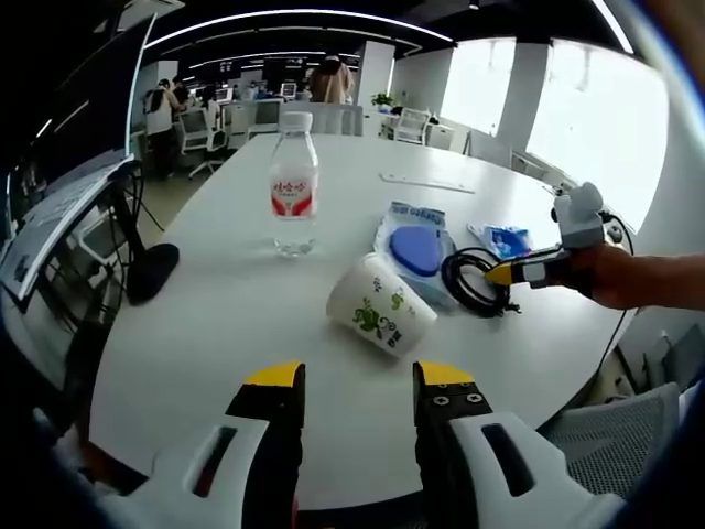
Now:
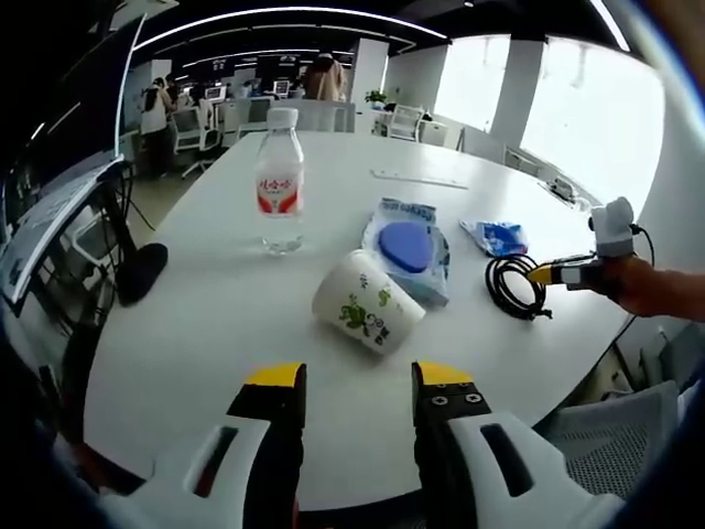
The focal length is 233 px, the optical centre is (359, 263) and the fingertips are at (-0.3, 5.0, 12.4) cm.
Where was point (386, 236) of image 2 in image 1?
[396, 239]
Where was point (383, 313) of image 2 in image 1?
[396, 316]
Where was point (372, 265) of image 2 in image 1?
[386, 268]
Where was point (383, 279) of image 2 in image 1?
[397, 282]
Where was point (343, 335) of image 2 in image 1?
[357, 337]
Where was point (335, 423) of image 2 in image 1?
[341, 424]
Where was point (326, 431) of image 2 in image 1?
[331, 431]
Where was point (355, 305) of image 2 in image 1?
[368, 308]
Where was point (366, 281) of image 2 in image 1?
[379, 285]
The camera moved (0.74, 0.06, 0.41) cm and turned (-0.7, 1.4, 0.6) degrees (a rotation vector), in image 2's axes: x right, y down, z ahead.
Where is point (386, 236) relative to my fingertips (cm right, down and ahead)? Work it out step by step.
In image 1: (396, 239)
Lens distortion: small
Corrected for the turn = (396, 239) rotated by (0.7, -1.4, -0.6) degrees = (390, 236)
Shift in x = 390 - 386 = 4 px, too small to triangulate
Estimated depth ~ 31.8 cm
Right of the camera = (x - centre x) * depth / focal length = (386 - 359) * 31.8 / 233 = 3.7 cm
Down from the camera = (y - centre y) * depth / focal length = (236 - 263) * 31.8 / 233 = -3.7 cm
Offset = (right, down, depth) - fingertips = (3.7, -3.7, 31.8) - (-0.3, 5.0, 12.4) = (4.0, -8.7, 19.4) cm
Between the fingers? no
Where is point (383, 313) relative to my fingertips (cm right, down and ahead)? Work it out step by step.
In image 1: (396, 316)
Lens distortion: small
Corrected for the turn = (396, 316) rotated by (0.7, -1.4, -0.6) degrees = (391, 312)
Shift in x = 391 - 383 = 8 px, too small to triangulate
Estimated depth ~ 17.4 cm
Right of the camera = (x - centre x) * depth / focal length = (383 - 359) * 17.4 / 233 = 1.8 cm
Down from the camera = (y - centre y) * depth / focal length = (313 - 263) * 17.4 / 233 = 3.7 cm
Offset = (right, down, depth) - fingertips = (1.8, 3.7, 17.4) - (-0.3, 5.0, 12.4) = (2.1, -1.3, 5.0) cm
Between the fingers? no
